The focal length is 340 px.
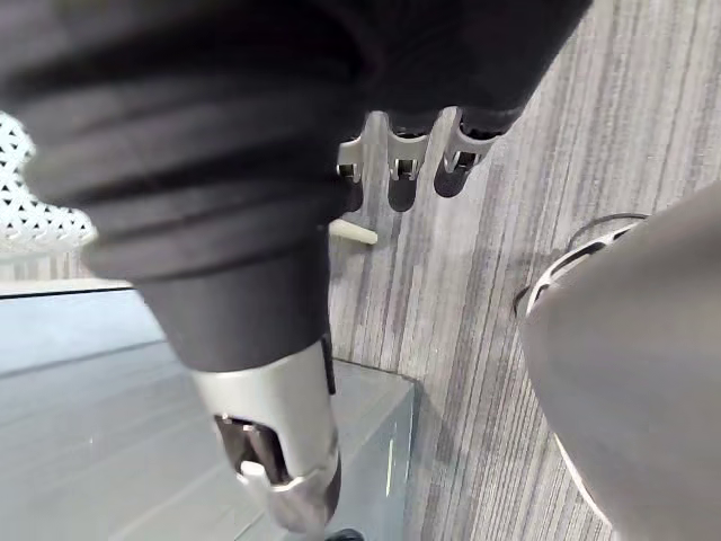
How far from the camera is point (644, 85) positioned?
0.46 m

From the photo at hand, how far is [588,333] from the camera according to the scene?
14.4 cm

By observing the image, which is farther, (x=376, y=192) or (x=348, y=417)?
(x=376, y=192)

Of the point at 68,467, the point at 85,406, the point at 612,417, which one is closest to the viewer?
the point at 612,417

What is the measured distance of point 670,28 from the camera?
17.46 inches

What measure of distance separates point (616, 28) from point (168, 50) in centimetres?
67.8

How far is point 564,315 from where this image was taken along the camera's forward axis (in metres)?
0.17

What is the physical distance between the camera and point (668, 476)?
11.1cm

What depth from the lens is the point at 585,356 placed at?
0.478ft

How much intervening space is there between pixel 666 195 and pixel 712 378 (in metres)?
0.52

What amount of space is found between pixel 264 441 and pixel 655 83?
66.2cm

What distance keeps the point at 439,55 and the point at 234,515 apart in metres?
0.32

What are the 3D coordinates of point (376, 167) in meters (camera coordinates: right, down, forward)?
(0.051, -0.216, 0.639)

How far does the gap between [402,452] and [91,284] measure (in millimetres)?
617

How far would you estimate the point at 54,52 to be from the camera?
0.04m

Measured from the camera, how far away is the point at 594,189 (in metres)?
0.50

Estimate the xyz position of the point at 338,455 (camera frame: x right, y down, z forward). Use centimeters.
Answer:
(-0.3, 4.2, 8.3)

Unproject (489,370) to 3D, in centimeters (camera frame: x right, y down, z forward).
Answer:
(23.7, 14.9, 57.5)

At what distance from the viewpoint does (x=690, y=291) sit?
0.10 meters

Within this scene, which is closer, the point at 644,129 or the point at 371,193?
the point at 644,129

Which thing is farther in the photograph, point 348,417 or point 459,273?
point 459,273

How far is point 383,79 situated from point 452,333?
579 millimetres

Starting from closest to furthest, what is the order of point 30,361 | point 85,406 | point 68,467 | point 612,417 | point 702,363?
1. point 702,363
2. point 612,417
3. point 68,467
4. point 85,406
5. point 30,361
